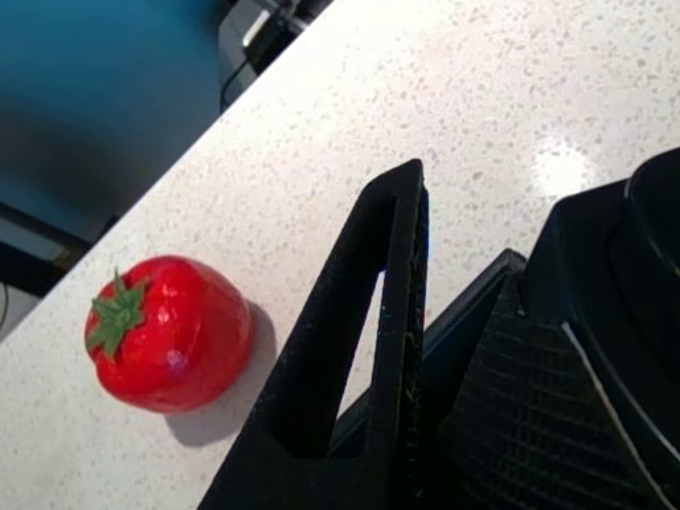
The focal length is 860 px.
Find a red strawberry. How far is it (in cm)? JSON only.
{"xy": [167, 334], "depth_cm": 40.4}
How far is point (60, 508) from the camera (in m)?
0.47
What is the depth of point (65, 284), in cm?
55.1
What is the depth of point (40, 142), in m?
1.74
